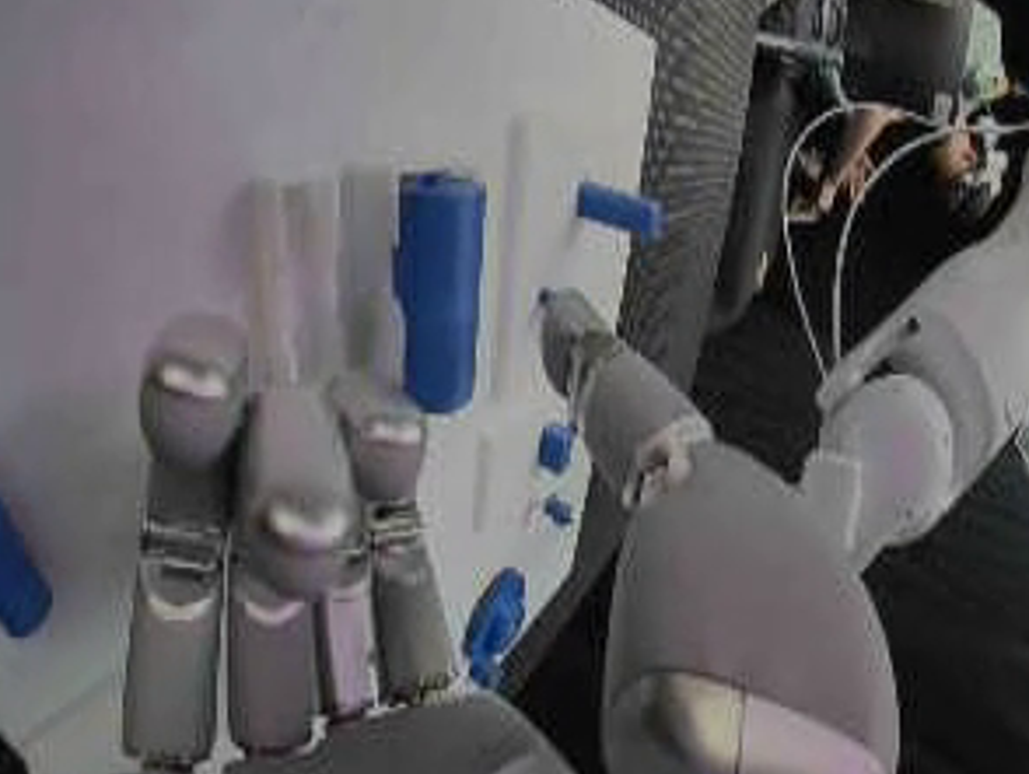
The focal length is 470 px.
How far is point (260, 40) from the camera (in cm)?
9.7
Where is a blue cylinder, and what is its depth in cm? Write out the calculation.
Location: (442, 281)
Edge pixels: (395, 291), (479, 295)
Size in the image = sqrt((479 - 395)^2 + (295 - 291)^2) = 84 px
Real size: about 2.6 cm
Distance = focal length * real size / size in the image = 470 * 2.6 / 84 = 14.5 cm
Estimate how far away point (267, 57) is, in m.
0.100
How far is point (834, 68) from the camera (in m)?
0.773
